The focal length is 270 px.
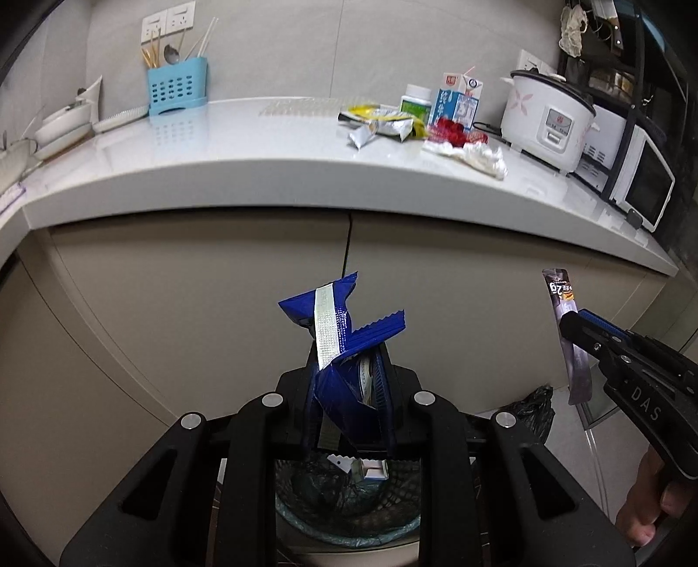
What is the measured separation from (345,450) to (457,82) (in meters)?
0.445

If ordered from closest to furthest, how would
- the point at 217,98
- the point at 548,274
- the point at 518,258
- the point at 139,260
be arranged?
the point at 548,274
the point at 139,260
the point at 518,258
the point at 217,98

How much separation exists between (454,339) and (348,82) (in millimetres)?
631

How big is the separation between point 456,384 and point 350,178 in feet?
1.608

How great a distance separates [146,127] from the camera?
12.10 inches

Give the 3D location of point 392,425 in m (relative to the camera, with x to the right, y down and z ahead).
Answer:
(0.013, 0.040, 0.069)

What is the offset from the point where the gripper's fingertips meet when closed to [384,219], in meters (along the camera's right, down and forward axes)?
(0.034, -0.094, 0.100)

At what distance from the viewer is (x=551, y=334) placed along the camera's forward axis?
42.2 centimetres

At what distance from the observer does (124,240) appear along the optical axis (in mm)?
204

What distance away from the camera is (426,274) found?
0.282 m

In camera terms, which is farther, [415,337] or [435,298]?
[415,337]

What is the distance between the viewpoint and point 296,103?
0.429 m

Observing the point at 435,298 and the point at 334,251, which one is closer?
the point at 334,251

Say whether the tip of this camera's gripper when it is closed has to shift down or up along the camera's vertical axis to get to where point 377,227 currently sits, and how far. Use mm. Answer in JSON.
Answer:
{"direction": "up", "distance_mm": 88}

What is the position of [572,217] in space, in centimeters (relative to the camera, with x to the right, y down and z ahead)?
(25.3, -7.8, 21.4)

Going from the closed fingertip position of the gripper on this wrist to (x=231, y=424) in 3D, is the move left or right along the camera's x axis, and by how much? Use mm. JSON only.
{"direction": "left", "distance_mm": 32}

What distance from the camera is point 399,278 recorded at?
11.12 inches

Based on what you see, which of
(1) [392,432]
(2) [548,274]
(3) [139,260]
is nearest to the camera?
(1) [392,432]

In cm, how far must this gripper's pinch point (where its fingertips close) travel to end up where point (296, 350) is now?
25.1

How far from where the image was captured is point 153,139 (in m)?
0.224

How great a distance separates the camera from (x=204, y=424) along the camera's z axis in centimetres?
6.3

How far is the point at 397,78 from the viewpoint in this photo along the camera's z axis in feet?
1.715

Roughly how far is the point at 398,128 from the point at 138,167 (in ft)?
0.790

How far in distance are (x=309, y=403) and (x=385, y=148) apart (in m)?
0.214

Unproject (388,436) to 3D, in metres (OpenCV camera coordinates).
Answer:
(0.012, 0.043, 0.068)

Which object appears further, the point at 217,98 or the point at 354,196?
the point at 217,98

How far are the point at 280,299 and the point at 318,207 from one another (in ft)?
0.391
